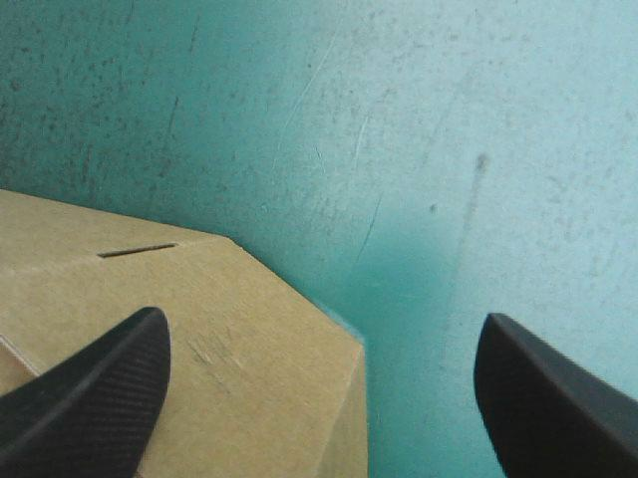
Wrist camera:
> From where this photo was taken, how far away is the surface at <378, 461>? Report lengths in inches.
around 11.5 inches
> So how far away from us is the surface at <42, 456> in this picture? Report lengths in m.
around 0.069 metres
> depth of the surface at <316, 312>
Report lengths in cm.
around 27.9 centimetres
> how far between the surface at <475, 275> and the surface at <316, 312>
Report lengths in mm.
around 94 millimetres
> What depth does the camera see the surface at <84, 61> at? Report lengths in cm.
around 32.8 centimetres
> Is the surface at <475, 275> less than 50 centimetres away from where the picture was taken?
yes
